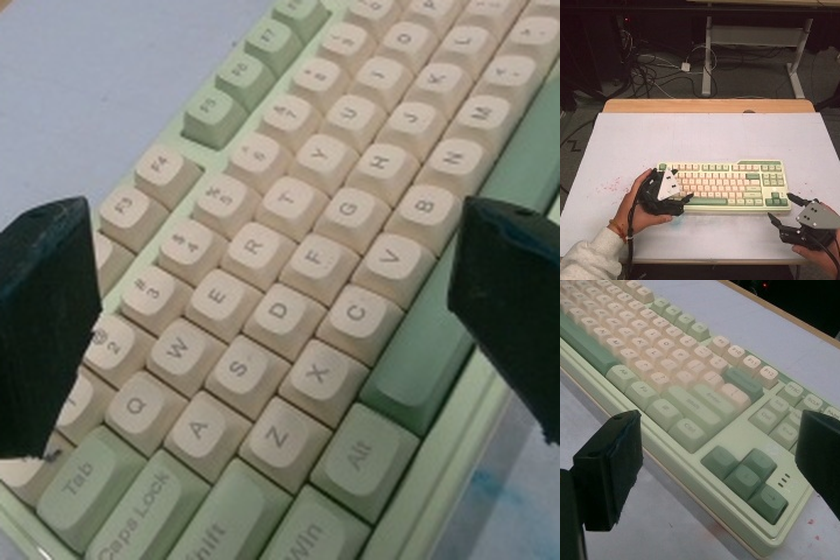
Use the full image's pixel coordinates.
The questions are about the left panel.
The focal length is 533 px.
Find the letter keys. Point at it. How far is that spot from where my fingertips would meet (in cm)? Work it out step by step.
Where the fingertips would meet: at (271, 244), depth ≈ 10.8 cm
Letter keys: at (316, 181), depth ≈ 16.8 cm
Ahead = object depth - fingertip depth = 16.8 - 10.8 = 6.0 cm
Right of the fingertips ≈ 1.7 cm
Down from the fingertips ≈ -2.2 cm
Straight-line distance = sqrt(ahead^2 + right^2 + down^2) = sqrt(6.0^2 + 1.7^2 + (-2.2)^2) = 6.6 cm
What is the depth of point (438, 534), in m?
0.125
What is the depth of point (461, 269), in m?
0.104
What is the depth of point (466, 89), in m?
0.171
